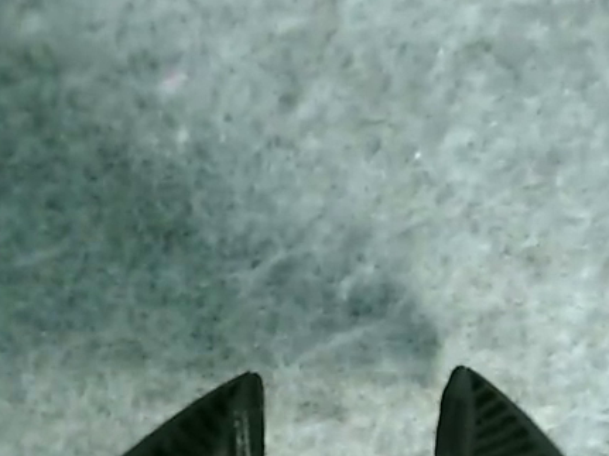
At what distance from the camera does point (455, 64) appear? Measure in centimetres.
The depth is 11.6cm.

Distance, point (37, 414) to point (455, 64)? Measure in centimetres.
Best guess: 10.8cm.

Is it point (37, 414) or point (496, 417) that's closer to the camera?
Point (496, 417), by the look of it.

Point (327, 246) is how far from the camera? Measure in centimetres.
It's about 12.2cm away.

